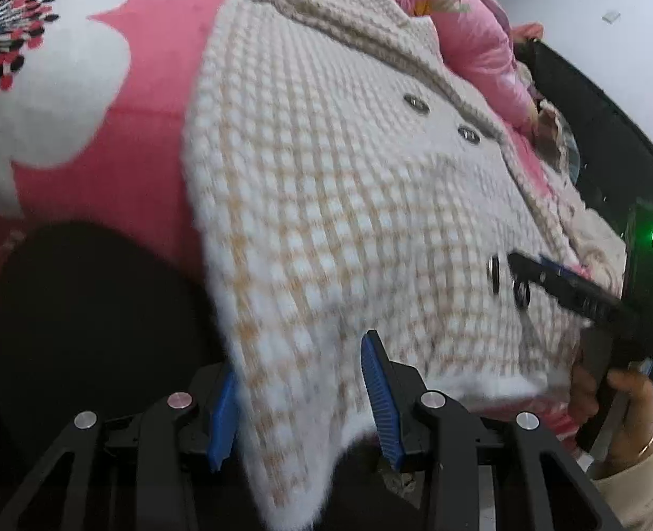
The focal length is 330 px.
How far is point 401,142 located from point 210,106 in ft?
0.428

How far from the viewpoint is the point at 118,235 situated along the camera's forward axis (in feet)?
0.447

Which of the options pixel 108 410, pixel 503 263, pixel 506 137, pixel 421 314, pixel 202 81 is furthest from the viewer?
pixel 506 137

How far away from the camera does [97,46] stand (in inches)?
4.48

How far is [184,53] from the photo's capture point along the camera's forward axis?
145 mm

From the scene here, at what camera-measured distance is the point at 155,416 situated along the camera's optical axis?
0.070 meters

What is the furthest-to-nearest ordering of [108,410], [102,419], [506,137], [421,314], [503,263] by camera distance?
[506,137] → [503,263] → [421,314] → [108,410] → [102,419]

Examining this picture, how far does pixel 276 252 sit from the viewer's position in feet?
0.379

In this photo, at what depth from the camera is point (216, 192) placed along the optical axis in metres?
0.107

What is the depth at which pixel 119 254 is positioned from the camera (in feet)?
0.432

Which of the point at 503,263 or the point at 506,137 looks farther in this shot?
the point at 506,137

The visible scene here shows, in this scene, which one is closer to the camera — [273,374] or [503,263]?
[273,374]

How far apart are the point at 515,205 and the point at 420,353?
0.741 ft

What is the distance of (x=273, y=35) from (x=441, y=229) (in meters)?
0.183

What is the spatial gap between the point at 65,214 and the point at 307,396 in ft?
0.489

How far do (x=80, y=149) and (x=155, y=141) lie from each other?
0.138 ft

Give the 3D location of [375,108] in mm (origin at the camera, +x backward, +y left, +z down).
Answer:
(-227, -39, -121)

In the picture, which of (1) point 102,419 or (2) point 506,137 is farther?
(2) point 506,137

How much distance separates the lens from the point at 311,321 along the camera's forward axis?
4.55 inches

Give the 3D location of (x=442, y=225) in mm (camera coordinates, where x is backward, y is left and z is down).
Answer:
(-187, -71, -24)

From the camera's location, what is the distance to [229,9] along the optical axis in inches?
6.94

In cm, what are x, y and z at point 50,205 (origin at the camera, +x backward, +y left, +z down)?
(-12.3, 14.5, -3.1)

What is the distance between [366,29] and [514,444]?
353 mm
